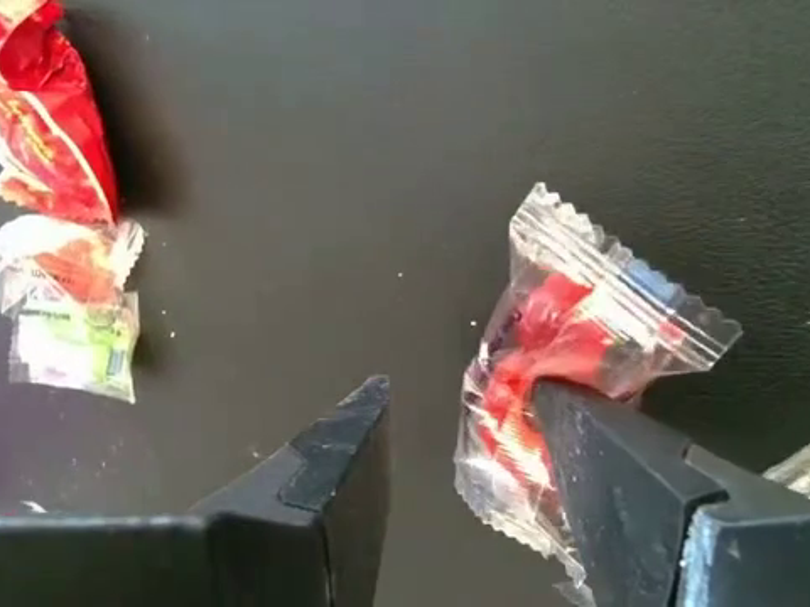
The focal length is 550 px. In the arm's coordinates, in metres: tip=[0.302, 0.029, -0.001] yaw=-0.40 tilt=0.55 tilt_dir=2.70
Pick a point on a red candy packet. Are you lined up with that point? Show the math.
Red candy packet: at (36, 112)
Where the gripper would land: (481, 396)
Offset right in the picture ≈ -0.127 m
Offset up in the picture ≈ 0.054 m
Picture right, in the arm's axes = (cos(yaw), sin(yaw)) = (cos(-0.40), sin(-0.40)) = (0.921, -0.389)
Picture up, in the arm's axes = (-sin(yaw), cos(yaw)) = (0.389, 0.921)
Move = offset right × picture right + offset up × picture up = -0.127 × (0.921, -0.389) + 0.054 × (0.389, 0.921) = (-0.096, 0.099) m
Goal = tip + move = (0.302, 0.029) + (-0.096, 0.099) = (0.206, 0.128) m
Distance to move = √((-0.096)² + 0.099²) = 0.138 m
Lined up (within 0.02 m)? 0.138 ≥ 0.02, so no
